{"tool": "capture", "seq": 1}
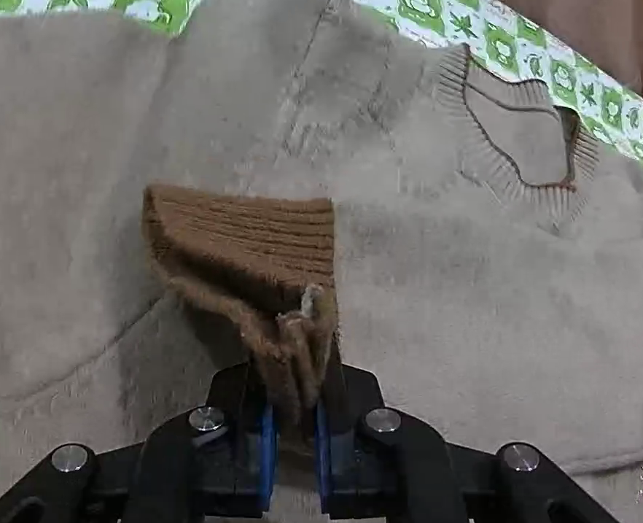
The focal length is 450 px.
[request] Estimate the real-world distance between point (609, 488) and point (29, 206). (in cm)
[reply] Around 28.4 centimetres.
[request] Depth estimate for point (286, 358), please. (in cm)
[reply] Around 8.7 centimetres.
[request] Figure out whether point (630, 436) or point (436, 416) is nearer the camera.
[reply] Point (436, 416).
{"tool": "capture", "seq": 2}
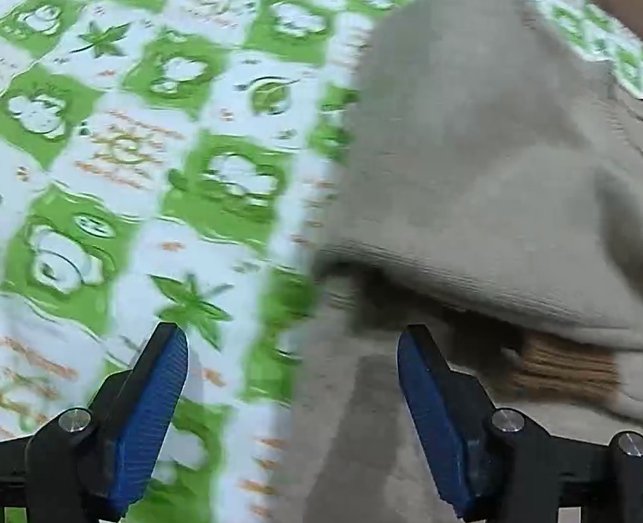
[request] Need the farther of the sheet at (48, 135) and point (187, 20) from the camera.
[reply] Point (187, 20).
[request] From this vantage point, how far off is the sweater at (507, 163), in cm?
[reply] Around 14.8 centimetres.
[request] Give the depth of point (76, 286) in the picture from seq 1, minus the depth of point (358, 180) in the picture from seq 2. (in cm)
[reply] -2.3 centimetres.
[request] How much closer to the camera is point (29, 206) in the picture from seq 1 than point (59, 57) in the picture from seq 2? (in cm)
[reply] 3.0 centimetres.
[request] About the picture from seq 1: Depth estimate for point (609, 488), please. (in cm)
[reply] Around 17.7 centimetres.
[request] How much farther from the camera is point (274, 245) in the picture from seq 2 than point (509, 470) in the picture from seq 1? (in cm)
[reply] 8.1 centimetres.
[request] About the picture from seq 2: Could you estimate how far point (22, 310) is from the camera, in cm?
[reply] Around 11.0 centimetres.
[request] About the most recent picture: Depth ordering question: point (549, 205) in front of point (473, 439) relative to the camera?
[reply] No.
